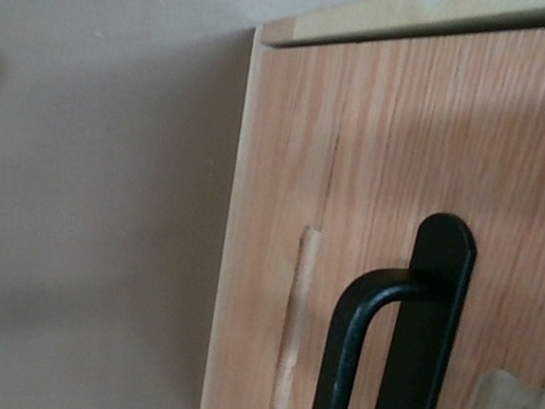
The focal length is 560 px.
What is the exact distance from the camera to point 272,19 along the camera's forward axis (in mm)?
413

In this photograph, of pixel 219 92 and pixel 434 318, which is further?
pixel 219 92

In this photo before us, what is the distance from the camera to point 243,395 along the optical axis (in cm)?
36.7

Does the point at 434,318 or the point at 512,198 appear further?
the point at 434,318

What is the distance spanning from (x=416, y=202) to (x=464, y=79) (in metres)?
0.044

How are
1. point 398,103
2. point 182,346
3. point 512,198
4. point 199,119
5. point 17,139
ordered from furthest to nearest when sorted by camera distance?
point 182,346 → point 199,119 → point 17,139 → point 398,103 → point 512,198

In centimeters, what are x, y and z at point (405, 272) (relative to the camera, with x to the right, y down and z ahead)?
(4.4, 2.3, 18.5)

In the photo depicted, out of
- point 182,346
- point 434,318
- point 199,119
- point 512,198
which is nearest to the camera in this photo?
point 512,198

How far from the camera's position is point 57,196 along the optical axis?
390 millimetres

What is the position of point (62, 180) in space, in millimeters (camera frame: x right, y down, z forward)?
(-150, -17, 389)

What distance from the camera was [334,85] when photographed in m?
0.281

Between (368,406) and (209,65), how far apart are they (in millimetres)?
274

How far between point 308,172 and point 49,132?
193mm

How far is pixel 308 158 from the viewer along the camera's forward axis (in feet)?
0.996

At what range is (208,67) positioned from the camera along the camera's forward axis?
1.330ft

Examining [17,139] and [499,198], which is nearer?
[499,198]

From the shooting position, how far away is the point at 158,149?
407mm

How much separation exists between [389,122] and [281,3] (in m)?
0.220

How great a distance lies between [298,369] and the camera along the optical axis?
0.289 metres

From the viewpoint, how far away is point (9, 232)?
38.5cm

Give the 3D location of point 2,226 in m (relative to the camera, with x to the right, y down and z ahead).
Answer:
(-0.192, 0.016, 0.382)

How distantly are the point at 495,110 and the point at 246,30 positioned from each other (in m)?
0.271

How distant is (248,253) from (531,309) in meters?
0.256
